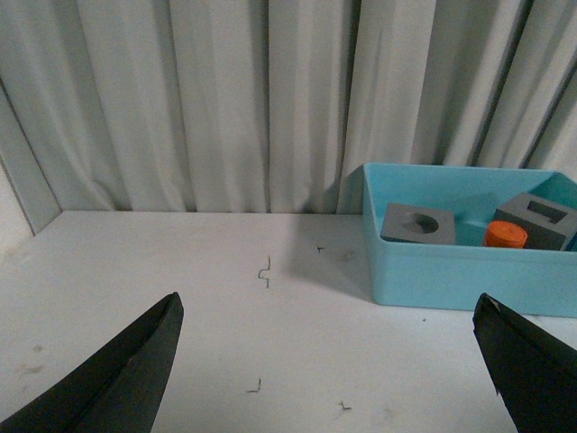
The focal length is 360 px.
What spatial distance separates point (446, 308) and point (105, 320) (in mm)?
428

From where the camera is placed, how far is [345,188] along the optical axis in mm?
618

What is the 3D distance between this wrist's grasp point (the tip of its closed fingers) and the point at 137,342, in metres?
0.05

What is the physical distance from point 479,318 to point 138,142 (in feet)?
1.90

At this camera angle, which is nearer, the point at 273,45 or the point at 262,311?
the point at 262,311

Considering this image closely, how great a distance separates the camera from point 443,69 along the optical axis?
1.732ft

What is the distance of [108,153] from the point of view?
23.59 inches

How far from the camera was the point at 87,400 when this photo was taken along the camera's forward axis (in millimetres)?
63

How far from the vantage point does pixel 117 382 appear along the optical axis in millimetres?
69

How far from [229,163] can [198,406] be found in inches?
14.76

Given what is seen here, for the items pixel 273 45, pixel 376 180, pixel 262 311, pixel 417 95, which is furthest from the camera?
pixel 376 180

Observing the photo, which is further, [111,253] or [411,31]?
[111,253]

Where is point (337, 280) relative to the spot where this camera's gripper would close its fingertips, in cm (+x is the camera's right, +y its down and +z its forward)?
(6.1, 6.0, 40.5)

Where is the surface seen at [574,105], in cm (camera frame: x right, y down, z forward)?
(42.0, -17.0, 52.2)

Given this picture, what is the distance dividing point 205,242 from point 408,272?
320 mm

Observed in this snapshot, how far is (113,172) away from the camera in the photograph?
620 mm

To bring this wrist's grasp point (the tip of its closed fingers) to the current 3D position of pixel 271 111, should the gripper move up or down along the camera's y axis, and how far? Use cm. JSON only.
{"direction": "up", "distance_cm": 18.9}

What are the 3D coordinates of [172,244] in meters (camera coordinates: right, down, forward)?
(-0.185, 0.037, 0.576)

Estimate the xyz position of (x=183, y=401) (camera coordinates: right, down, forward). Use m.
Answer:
(-0.103, 0.177, 0.351)

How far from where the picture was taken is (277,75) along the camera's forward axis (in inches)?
20.24

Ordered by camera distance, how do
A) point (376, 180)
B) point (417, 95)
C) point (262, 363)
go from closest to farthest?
point (262, 363)
point (417, 95)
point (376, 180)

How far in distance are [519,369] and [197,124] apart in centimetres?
54.6

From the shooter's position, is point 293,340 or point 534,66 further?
point 534,66

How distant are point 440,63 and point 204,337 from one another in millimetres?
498

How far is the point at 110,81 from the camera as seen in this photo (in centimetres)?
51.7

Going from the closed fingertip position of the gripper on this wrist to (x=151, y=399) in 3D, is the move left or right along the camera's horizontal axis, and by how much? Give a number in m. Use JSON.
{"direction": "left", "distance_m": 0.041}

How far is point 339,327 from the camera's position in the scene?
1.421 ft
